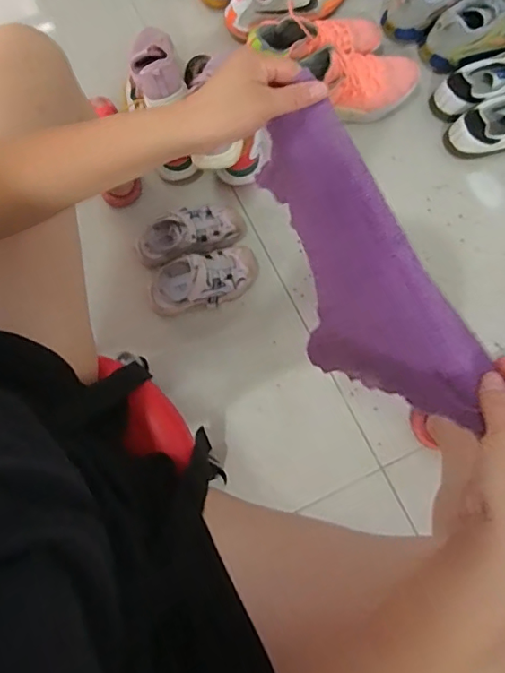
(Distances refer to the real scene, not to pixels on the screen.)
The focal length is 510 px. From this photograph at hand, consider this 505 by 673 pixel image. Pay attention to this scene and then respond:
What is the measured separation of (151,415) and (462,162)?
2.708ft

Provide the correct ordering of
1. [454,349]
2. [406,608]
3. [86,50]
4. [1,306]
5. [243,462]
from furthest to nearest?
[86,50] → [243,462] → [1,306] → [454,349] → [406,608]

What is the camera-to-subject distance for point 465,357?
42.6cm

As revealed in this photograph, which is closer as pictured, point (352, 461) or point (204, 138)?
point (204, 138)

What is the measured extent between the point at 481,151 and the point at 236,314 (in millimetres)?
574

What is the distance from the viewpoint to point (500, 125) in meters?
1.036

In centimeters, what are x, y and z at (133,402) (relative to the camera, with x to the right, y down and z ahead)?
(-14.0, 7.1, 59.6)

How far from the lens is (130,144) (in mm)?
373

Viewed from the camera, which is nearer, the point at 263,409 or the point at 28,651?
the point at 28,651

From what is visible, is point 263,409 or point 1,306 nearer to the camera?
point 1,306

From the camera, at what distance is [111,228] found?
3.213 ft

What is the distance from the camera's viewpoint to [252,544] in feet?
1.679

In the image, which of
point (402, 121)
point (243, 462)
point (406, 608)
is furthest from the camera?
point (402, 121)

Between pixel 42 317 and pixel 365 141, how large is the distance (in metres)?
0.791

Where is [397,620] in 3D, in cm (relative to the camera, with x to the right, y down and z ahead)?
(8.5, 16.7, 36.8)

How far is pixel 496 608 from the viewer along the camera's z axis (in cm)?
33.8

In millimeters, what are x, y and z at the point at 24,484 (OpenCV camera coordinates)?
(-132, 82, 298)

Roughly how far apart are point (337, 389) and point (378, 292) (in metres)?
0.506

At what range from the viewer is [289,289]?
976 millimetres

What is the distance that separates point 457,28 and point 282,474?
90.2 centimetres

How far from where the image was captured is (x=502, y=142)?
0.993 m

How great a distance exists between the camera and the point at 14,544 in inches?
10.68

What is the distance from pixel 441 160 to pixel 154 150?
2.724ft
